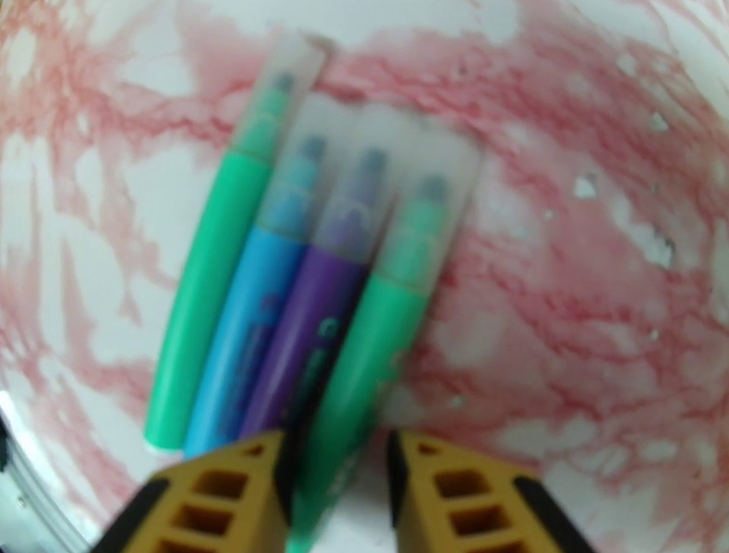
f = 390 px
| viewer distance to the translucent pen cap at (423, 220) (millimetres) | 87 |
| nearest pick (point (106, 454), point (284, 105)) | point (284, 105) |
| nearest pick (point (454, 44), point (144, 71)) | point (454, 44) |
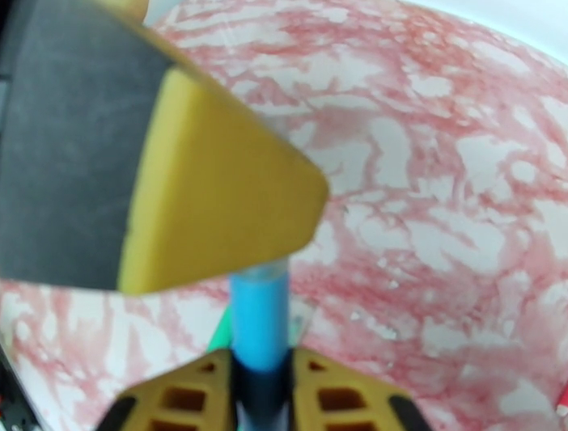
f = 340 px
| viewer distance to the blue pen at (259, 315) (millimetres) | 76 |
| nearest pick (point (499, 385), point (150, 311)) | point (499, 385) |
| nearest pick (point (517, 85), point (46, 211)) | point (46, 211) |
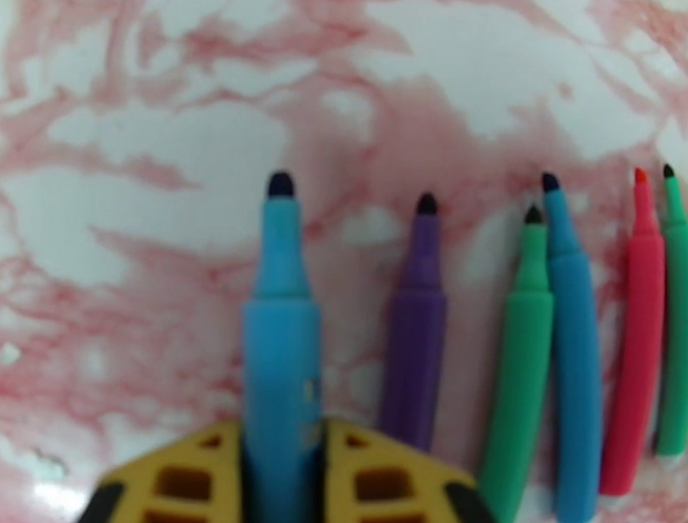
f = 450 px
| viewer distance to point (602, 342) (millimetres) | 131 |
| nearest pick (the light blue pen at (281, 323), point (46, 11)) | light blue pen at (281, 323) |
